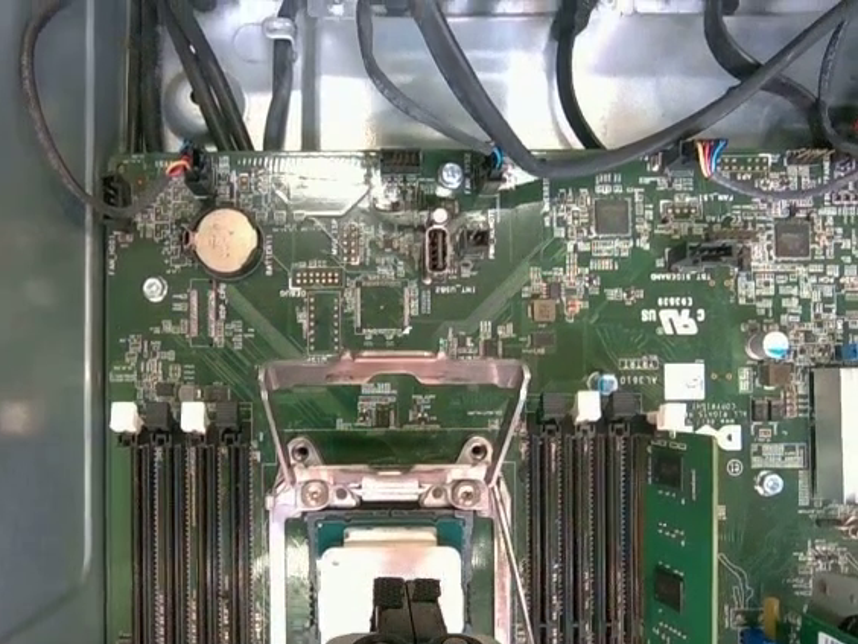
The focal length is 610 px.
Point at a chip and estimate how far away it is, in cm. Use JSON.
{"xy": [793, 232], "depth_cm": 19.1}
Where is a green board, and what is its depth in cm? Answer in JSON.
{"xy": [563, 282], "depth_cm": 19.2}
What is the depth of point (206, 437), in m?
0.186
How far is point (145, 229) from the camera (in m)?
0.192
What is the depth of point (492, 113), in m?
0.154
